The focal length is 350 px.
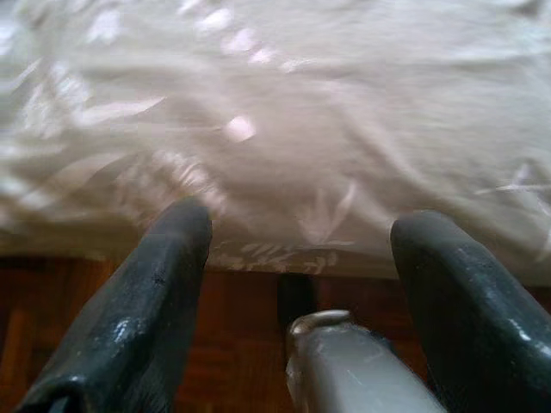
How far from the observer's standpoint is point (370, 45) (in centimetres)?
27.4

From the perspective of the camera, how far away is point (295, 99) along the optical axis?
10.64 inches

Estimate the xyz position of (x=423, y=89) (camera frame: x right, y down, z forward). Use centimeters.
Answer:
(11.5, -9.2, 26.8)

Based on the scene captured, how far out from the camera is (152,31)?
28.3 cm

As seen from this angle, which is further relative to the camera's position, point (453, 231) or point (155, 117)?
point (155, 117)

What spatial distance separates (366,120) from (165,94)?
15.9 cm

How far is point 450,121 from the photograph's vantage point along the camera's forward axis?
0.867 feet

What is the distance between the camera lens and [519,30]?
0.896ft

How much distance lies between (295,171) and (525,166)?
17.5cm

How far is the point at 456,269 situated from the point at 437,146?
0.727 ft

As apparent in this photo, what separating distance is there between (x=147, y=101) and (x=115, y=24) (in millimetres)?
75

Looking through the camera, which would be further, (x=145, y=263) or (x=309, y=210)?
(x=309, y=210)

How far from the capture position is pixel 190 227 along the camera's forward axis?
0.083 m

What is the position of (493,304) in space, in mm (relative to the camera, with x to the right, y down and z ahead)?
(38, 17, 60)

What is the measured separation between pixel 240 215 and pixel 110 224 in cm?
11.4

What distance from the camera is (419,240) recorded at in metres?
0.084

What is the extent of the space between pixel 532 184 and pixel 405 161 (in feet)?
0.323

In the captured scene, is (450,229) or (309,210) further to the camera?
(309,210)

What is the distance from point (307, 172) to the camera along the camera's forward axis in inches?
10.54

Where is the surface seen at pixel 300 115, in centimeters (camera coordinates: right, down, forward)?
(1.9, -7.1, 26.9)

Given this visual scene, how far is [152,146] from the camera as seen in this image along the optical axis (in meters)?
0.272
